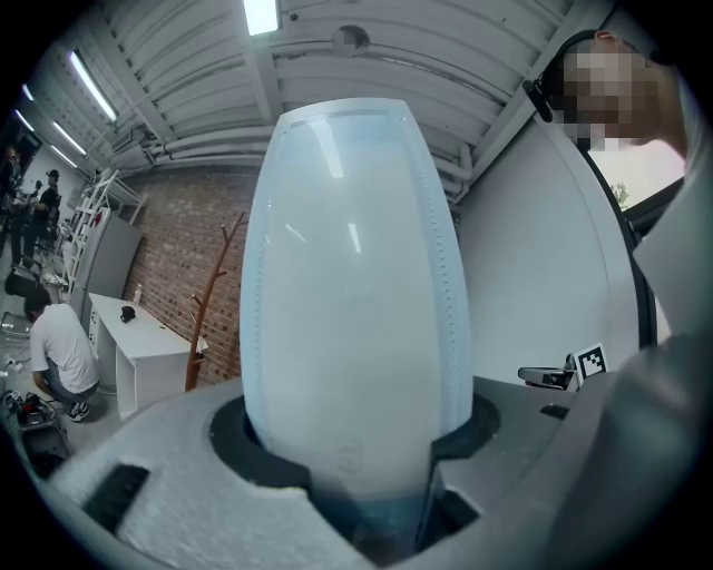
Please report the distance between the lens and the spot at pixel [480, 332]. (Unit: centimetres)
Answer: Approximately 88.5 cm.
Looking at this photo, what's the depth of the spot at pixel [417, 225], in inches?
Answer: The camera is 3.0 in from the spot at pixel [417, 225].
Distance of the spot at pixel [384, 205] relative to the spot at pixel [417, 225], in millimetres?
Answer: It's about 18 mm.
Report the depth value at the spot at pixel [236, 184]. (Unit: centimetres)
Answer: The camera is 135.2 cm from the spot at pixel [236, 184].
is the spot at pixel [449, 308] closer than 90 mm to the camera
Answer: Yep.
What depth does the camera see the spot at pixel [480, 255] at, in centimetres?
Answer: It's about 108.5 cm away.
